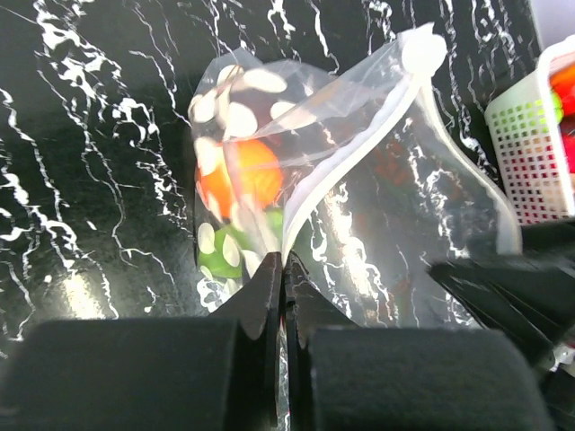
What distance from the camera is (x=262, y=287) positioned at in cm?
10.1

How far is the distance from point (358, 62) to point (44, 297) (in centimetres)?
40.7

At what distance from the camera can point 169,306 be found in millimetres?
346

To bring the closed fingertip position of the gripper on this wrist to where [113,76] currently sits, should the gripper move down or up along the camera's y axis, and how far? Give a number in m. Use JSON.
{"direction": "up", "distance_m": 0.154}

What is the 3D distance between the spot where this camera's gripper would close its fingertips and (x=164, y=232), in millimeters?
229

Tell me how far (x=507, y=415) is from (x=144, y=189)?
0.349 meters

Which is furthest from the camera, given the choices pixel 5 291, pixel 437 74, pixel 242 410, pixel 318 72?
pixel 437 74

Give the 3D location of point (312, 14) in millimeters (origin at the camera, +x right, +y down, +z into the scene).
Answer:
(26, -231, 393)

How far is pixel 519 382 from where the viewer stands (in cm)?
3.1

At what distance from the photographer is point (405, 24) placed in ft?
1.425

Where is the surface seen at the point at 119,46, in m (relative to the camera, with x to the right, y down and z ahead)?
(-0.160, -0.164, 0.329)

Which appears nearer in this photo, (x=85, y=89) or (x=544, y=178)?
(x=85, y=89)

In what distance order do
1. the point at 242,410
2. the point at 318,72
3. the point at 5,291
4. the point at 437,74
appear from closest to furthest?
the point at 242,410 < the point at 5,291 < the point at 318,72 < the point at 437,74

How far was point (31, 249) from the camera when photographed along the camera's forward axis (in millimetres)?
307

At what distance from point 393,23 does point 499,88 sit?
187mm

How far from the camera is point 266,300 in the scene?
92mm

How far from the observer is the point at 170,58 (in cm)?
34.4

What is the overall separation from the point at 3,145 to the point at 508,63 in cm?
61.1

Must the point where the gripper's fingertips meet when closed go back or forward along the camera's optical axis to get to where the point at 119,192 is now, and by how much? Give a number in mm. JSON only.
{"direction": "forward", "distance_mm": 181}

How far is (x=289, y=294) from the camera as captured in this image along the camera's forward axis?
9.7cm

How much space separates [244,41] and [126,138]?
6.28 inches

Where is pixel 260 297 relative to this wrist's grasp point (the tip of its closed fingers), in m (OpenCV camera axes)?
(-0.006, 0.002, -0.055)

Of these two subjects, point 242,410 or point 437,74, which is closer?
point 242,410

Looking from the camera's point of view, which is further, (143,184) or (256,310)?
(143,184)

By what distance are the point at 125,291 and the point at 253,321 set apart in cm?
30.0

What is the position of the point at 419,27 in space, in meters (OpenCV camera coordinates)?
(0.166, -0.243, 0.441)

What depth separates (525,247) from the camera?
0.766 feet
